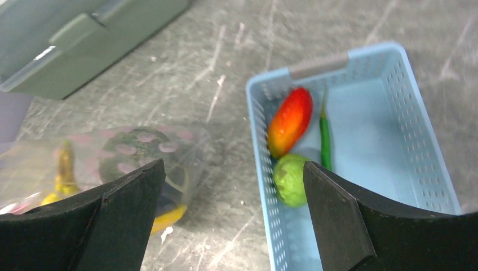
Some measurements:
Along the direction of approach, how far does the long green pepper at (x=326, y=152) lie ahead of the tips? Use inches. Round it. Approx. 5 inches
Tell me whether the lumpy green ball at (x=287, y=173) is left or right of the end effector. Right
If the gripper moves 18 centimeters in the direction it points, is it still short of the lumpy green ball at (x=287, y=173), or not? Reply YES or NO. NO
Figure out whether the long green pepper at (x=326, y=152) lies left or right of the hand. Right
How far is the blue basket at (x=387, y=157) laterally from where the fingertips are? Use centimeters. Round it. 22 centimeters to the right
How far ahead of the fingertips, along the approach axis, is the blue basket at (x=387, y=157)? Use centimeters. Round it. Approx. 12 centimeters
